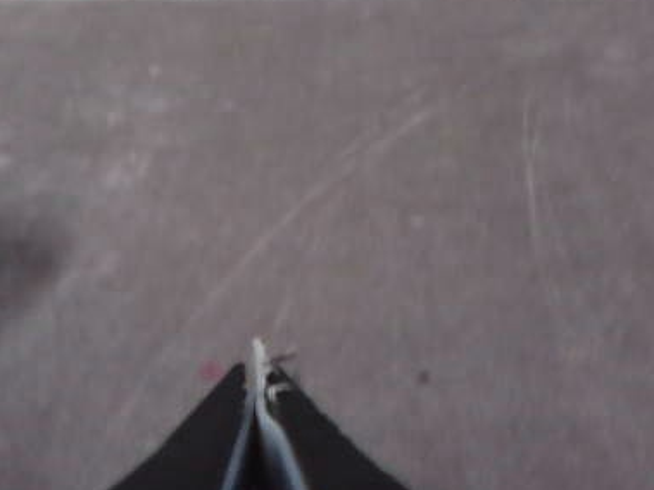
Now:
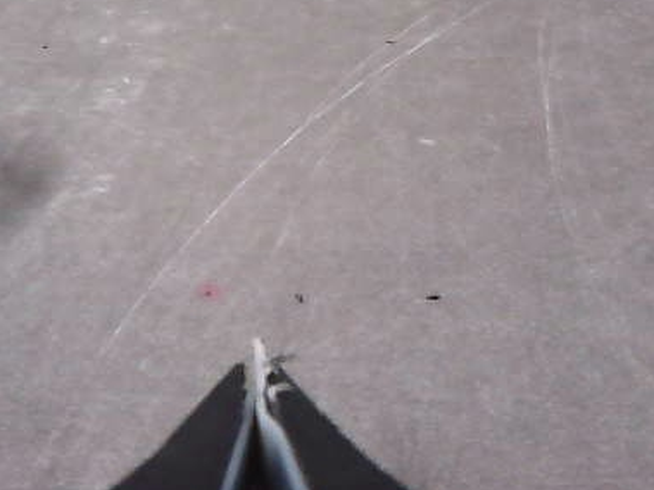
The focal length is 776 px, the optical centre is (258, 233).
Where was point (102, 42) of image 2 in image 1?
[110, 119]
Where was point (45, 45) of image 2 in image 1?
[55, 122]
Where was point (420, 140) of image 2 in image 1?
[411, 220]
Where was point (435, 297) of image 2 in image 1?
[425, 379]
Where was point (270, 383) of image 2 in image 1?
on the gripper
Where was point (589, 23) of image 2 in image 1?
[571, 103]
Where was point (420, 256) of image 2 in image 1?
[410, 336]
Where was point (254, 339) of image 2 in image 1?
hidden
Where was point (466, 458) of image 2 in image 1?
out of view
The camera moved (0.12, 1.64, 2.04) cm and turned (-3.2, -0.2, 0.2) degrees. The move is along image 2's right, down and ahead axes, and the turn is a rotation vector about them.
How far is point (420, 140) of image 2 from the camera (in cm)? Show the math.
Same point in image 1: (411, 220)
Lens distortion: small
Without the rotation = (411, 220) rotated by (3.2, 0.2, -0.2) degrees = (414, 176)
Parallax in y = 176 - 140 = 36 px
Pixels from centre = 176 - 233 = -57 px
Depth = (focal length * move down - pixels from centre * move ahead) / parallax = (776 * 1.64 - (-57) * 2.04) / 36 = (1272.64 - (-116.28)) / 36 = 1388.92 / 36 = 38.6 cm
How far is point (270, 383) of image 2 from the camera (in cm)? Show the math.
Same point in image 1: it moves with the camera, so can't triangulate
Depth by eye ≈ 12.0 cm
